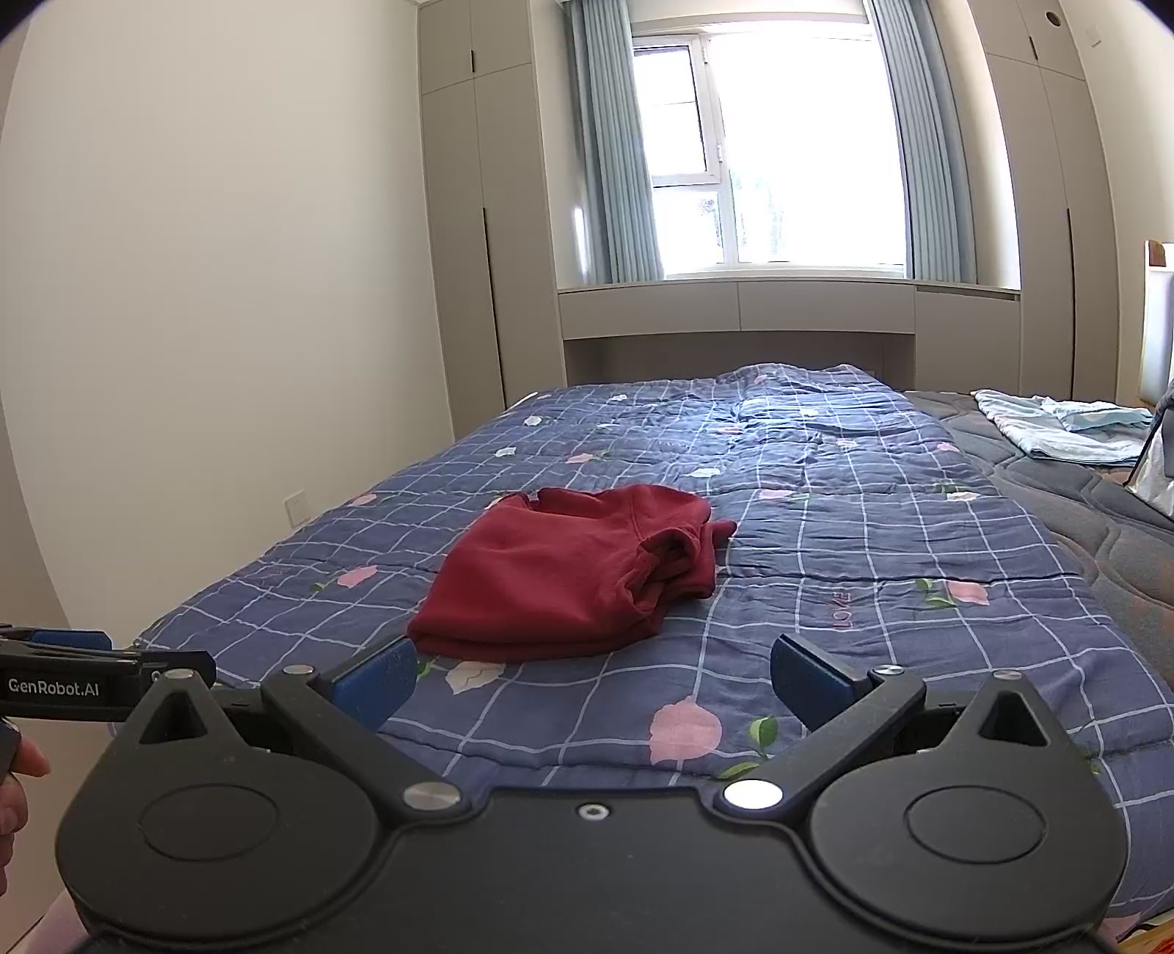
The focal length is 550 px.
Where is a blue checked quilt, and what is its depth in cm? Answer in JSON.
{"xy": [874, 544], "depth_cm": 49.5}
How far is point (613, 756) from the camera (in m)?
0.283
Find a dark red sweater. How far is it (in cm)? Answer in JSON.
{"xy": [556, 574], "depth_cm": 44.9}
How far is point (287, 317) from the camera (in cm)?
142.9
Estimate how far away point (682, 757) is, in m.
0.275
